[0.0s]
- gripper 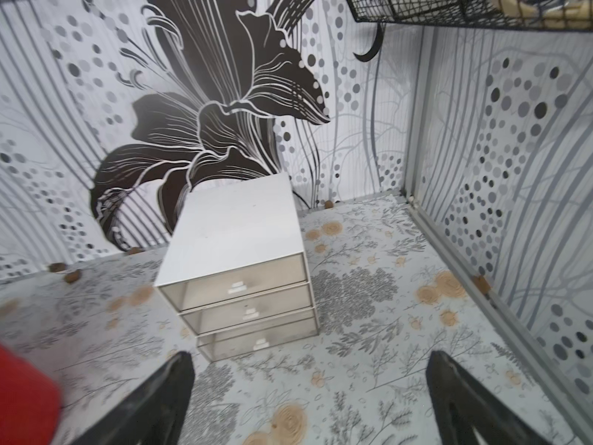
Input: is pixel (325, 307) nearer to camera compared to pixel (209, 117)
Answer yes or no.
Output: Yes
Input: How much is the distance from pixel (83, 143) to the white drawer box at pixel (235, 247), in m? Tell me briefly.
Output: Best guess: 0.384 metres.
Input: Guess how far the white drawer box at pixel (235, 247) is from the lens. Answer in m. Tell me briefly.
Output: Looks like 0.281 metres.
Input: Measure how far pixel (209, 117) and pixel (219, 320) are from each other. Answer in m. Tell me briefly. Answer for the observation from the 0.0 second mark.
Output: Approximately 0.330 metres.
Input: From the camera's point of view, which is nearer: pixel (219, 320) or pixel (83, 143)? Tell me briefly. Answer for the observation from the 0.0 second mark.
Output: The closer one is pixel (219, 320).
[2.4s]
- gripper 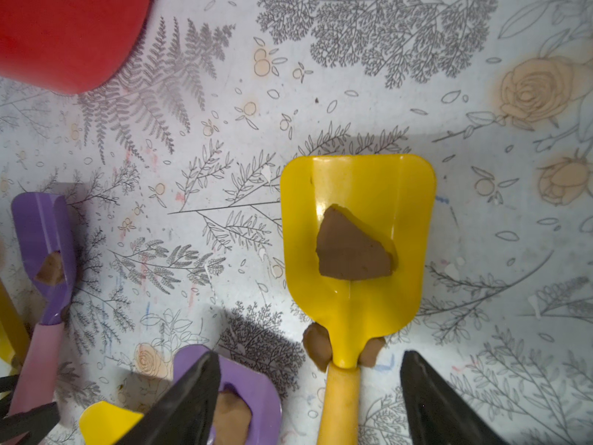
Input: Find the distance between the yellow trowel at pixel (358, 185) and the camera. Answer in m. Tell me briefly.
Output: Close to 0.120 metres.
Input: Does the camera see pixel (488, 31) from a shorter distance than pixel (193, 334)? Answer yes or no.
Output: Yes
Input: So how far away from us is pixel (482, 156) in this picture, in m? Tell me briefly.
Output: Close to 0.114 metres.
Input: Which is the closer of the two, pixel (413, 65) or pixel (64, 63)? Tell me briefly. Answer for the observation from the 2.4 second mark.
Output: Looks like pixel (413, 65).
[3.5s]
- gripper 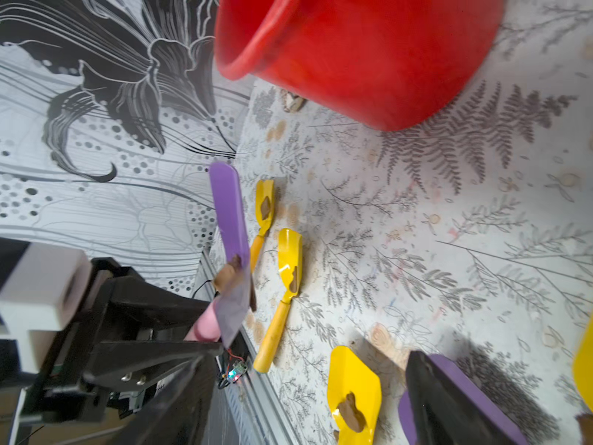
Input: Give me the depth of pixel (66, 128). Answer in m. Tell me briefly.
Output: 0.561 metres, roughly.
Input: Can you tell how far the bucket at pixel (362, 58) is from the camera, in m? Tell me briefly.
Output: Depth: 0.168 metres.
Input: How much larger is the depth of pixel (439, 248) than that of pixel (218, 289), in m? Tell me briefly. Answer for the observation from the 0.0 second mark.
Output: It's 0.153 metres deeper.
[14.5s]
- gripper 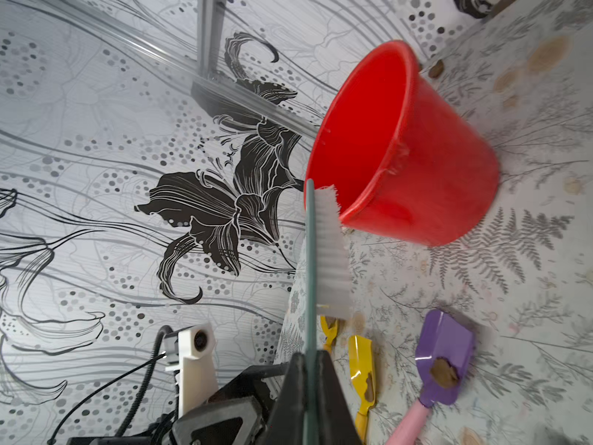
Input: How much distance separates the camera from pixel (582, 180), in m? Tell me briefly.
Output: Looks like 0.219 metres.
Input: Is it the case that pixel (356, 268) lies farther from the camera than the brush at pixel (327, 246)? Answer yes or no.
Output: Yes
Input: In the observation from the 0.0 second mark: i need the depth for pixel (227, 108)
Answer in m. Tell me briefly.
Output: 0.454 metres, roughly.
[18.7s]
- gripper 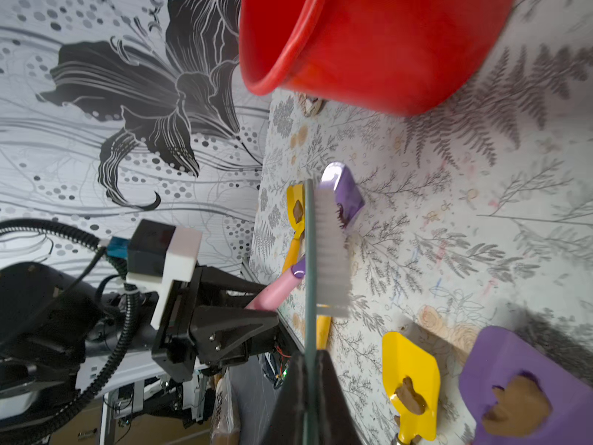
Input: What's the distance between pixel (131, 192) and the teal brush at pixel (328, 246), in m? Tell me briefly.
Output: Close to 0.691 metres.
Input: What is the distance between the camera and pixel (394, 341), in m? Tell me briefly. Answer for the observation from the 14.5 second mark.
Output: 0.370 metres.
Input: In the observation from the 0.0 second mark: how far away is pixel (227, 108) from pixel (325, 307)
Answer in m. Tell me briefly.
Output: Somewhere around 0.362 metres.
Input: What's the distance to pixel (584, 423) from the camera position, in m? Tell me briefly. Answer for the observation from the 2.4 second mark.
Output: Looks like 0.102 metres.
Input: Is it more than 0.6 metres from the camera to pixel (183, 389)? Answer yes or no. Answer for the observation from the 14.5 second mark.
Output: No
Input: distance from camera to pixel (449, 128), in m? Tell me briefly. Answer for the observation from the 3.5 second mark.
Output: It's roughly 0.222 metres from the lens.
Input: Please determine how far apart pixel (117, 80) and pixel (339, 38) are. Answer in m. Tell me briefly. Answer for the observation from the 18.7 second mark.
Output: It's about 0.635 metres.
